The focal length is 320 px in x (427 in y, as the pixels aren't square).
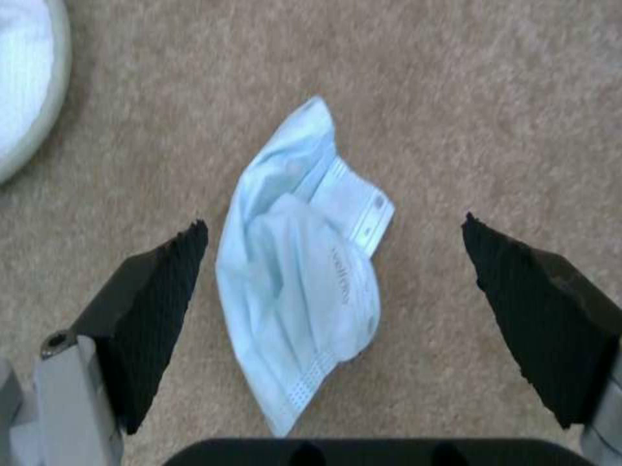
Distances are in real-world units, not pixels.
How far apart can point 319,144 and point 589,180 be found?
197 mm

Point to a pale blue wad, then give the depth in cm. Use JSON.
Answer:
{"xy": [299, 285], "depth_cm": 18.0}

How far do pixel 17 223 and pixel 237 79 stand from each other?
156 mm

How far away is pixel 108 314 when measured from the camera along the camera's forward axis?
2.97 inches

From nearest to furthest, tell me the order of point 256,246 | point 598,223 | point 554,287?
point 554,287, point 256,246, point 598,223

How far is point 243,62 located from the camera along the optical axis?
0.226m

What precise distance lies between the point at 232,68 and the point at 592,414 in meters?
0.230

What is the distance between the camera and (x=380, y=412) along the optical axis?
19.1cm

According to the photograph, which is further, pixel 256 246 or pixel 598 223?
pixel 598 223

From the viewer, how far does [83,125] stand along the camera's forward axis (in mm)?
211

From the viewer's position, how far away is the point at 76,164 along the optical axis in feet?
0.677

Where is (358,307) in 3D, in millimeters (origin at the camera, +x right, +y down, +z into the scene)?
(26, 30, 178)

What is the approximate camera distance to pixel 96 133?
21.1 cm

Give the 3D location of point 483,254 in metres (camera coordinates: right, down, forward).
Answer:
(0.061, 0.005, 0.113)

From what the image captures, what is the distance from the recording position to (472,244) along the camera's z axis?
121mm

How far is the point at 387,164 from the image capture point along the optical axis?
0.219m

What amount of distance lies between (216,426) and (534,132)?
26.4 cm

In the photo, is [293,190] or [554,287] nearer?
[554,287]
